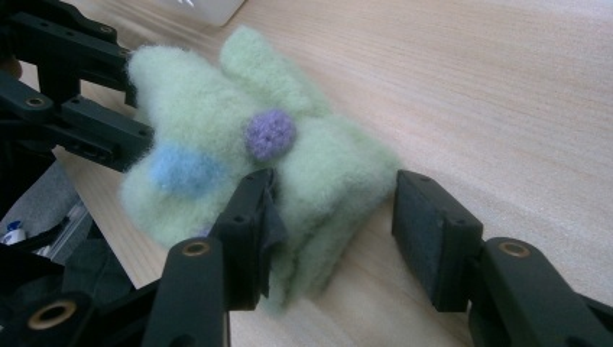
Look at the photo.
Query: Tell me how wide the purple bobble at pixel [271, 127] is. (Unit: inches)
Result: 0.6 inches.
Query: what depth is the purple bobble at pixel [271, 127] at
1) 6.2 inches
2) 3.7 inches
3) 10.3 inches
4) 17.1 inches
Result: 2
